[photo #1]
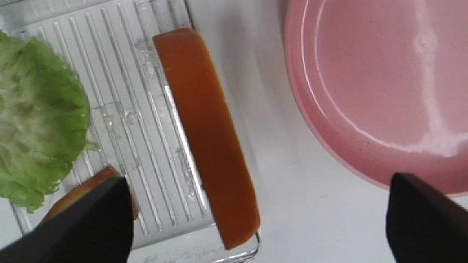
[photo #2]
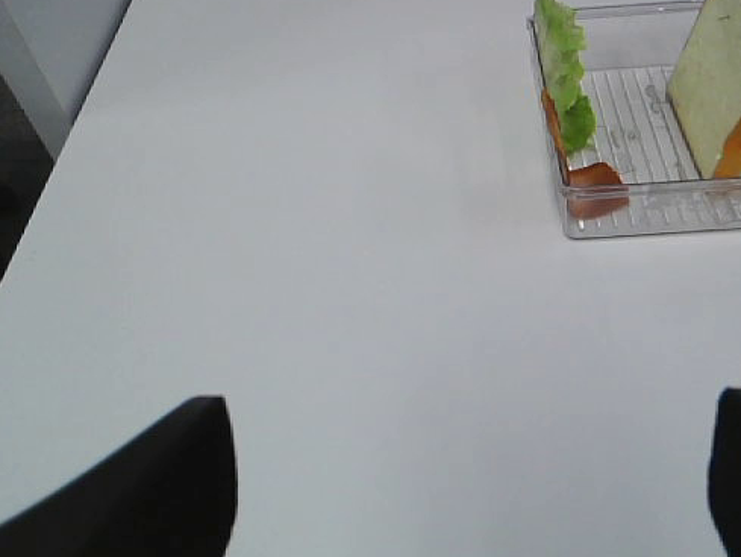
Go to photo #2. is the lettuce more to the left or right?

right

